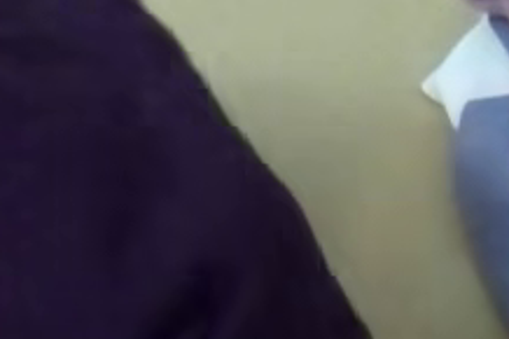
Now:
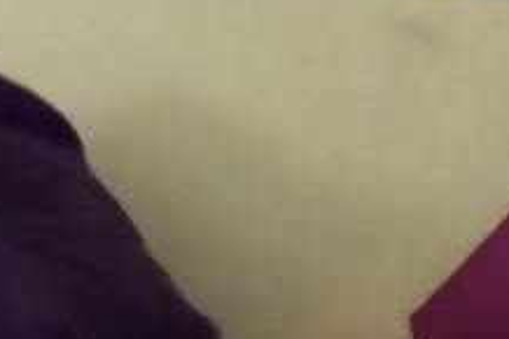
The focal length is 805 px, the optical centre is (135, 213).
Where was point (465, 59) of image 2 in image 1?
out of view
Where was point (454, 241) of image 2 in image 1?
out of view
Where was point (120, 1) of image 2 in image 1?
out of view
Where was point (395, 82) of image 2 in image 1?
out of view
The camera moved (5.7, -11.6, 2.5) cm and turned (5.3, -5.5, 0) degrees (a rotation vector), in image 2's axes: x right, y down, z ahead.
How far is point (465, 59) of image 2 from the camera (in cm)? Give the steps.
Same point in image 1: out of view, so can't triangulate
Estimated depth ≈ 39.1 cm
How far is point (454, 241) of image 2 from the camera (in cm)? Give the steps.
Same point in image 1: out of view, so can't triangulate
Estimated depth ≈ 34.1 cm
